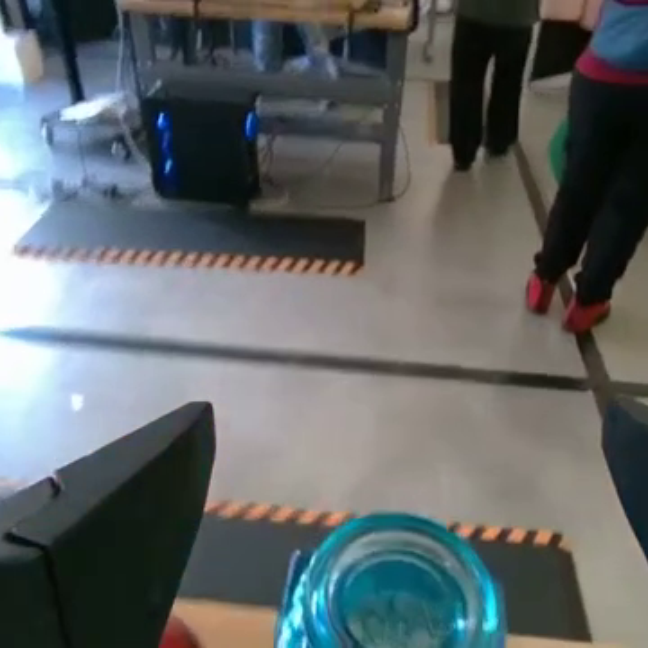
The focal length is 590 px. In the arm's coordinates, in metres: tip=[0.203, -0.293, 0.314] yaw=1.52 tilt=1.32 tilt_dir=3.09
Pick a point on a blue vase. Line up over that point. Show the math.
Blue vase: at (391, 587)
Going straight down, the gripper lands at: (398, 576)
Error right in the picture ≈ -0.001 m
Error up in the picture ≈ -0.001 m
Picture right, in the arm's axes = (cos(yaw), sin(yaw)) = (cos(1.52), sin(1.52)) = (0.051, 0.999)
Picture up, in the arm's axes = (-sin(yaw), cos(yaw)) = (-0.999, 0.051)
Move = error right × picture right + error up × picture up = -0.001 × (0.051, 0.999) + (-0.001) × (-0.999, 0.051) = (0.001, -0.001) m
Goal = tip + move = (0.203, -0.293) + (0.001, -0.001) = (0.204, -0.294) m
Distance to move = √(0.001² + (-0.001)²) = 0.001 m
Lined up before moving (within 0.02 m)? 0.001 < 0.02, so yes
